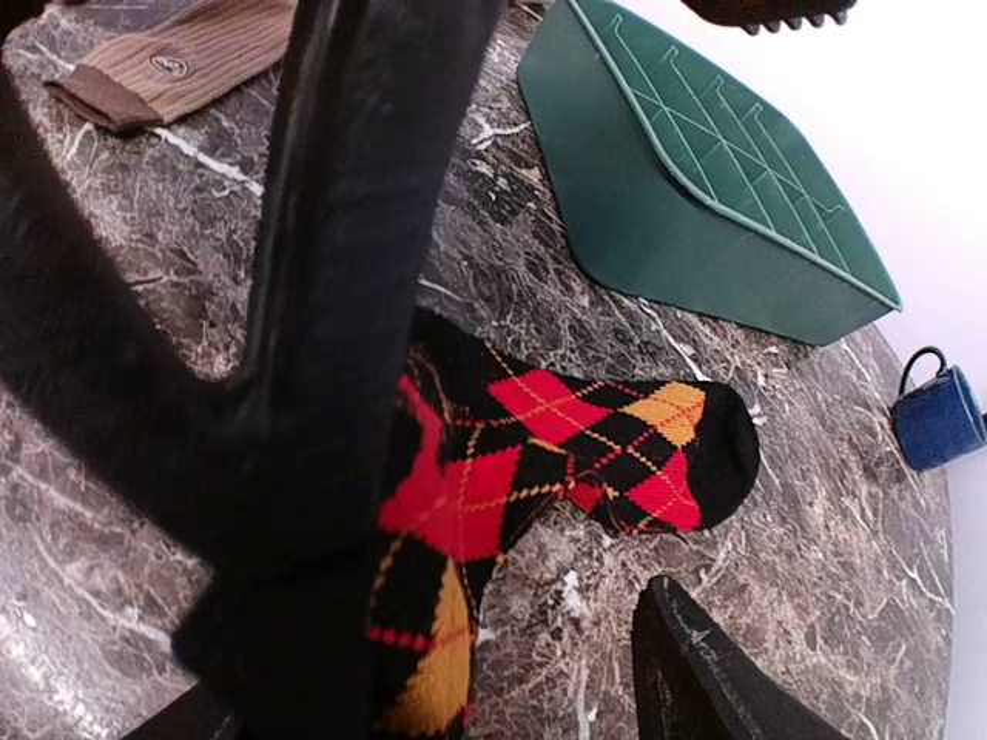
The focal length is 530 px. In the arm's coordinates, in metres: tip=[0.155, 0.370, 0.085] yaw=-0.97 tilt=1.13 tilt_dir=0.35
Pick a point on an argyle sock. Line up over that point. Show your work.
Argyle sock: at (498, 438)
Where the gripper would land: (374, 658)
Offset right in the image ≈ 0.034 m
Offset up in the image ≈ 0.078 m
Image right, in the arm's axes = (cos(yaw), sin(yaw)) = (cos(-0.97), sin(-0.97)) = (0.565, -0.825)
Image up, in the arm's axes = (-sin(yaw), cos(yaw)) = (0.825, 0.565)
Move = offset right × image right + offset up × image up = 0.034 × (0.565, -0.825) + 0.078 × (0.825, 0.565) = (0.084, 0.016) m
Goal = tip + move = (0.155, 0.370) + (0.084, 0.016) = (0.239, 0.386) m
Distance to move = √(0.084² + 0.016²) = 0.086 m
Lined up before the move (within 0.02 m)? 0.086 ≥ 0.02, so no
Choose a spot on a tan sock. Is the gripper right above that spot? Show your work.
Tan sock: at (148, 77)
Where the gripper would land: (374, 658)
Offset right in the image ≈ -0.159 m
Offset up in the image ≈ 0.221 m
Image right, in the arm's axes = (cos(yaw), sin(yaw)) = (cos(-0.97), sin(-0.97)) = (0.565, -0.825)
Image up, in the arm's axes = (-sin(yaw), cos(yaw)) = (0.825, 0.565)
Move = offset right × image right + offset up × image up = -0.159 × (0.565, -0.825) + 0.221 × (0.825, 0.565) = (0.092, 0.256) m
Goal = tip + move = (0.155, 0.370) + (0.092, 0.256) = (0.247, 0.626) m
Distance to move = √(0.092² + 0.256²) = 0.272 m
Lined up (within 0.02 m)? 0.272 ≥ 0.02, so no
